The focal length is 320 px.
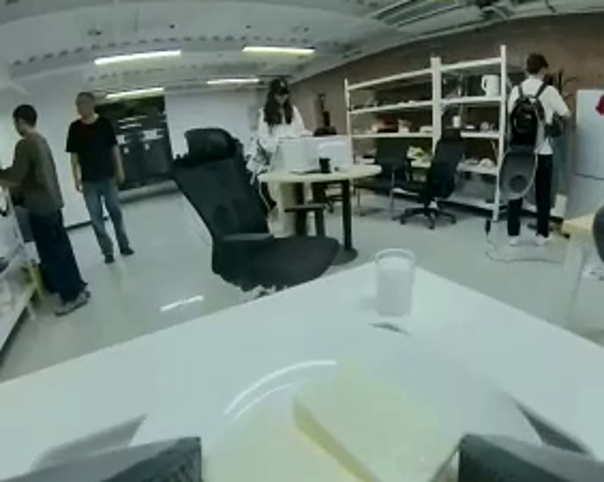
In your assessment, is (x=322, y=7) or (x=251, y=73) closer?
(x=322, y=7)

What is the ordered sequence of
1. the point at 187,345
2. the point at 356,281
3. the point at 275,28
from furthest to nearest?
1. the point at 275,28
2. the point at 356,281
3. the point at 187,345

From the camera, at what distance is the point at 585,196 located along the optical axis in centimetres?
216.2

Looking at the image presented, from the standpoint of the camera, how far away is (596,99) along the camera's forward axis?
6.441 feet

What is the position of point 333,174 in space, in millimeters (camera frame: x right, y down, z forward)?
(182, -402, 1938)

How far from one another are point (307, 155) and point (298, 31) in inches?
134.64

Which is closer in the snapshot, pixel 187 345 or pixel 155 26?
pixel 187 345

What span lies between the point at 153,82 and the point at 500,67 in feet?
16.357

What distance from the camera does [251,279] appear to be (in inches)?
49.25

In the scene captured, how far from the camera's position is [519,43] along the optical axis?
9.286 ft

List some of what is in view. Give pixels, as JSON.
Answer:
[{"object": "food", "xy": [333, 468]}]

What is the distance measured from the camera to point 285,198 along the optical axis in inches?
101.89

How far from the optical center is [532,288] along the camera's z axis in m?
1.671

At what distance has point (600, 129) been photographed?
1972 mm

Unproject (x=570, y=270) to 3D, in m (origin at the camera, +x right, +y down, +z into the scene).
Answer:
(0.740, 0.062, 0.719)

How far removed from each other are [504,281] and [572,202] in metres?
1.333

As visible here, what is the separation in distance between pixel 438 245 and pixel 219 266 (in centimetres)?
185.5

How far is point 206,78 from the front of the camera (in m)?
5.089
